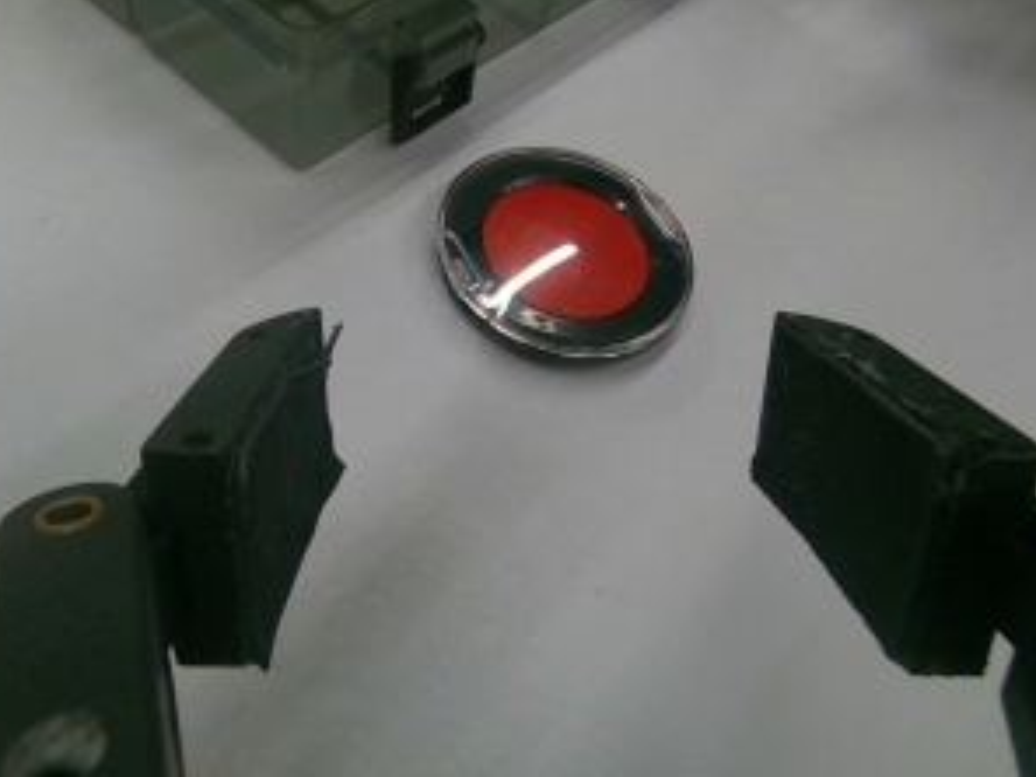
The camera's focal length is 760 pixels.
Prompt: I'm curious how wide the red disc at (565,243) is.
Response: Approx. 3.9 cm

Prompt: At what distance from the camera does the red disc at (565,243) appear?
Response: Approx. 18.0 cm

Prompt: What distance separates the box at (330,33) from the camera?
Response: Approx. 15.6 cm

